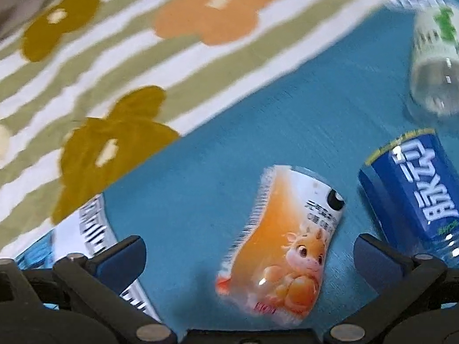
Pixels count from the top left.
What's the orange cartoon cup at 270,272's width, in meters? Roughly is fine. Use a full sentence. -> In reality, the orange cartoon cup at 270,272 is 0.05 meters wide.
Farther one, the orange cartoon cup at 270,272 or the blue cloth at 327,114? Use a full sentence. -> Comparing how far the orange cartoon cup at 270,272 and the blue cloth at 327,114 are from the camera, the farther is the blue cloth.
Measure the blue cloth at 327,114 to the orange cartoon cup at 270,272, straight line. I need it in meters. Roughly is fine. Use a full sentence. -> A string stretched from the blue cloth at 327,114 to the orange cartoon cup at 270,272 would measure 0.15 meters.
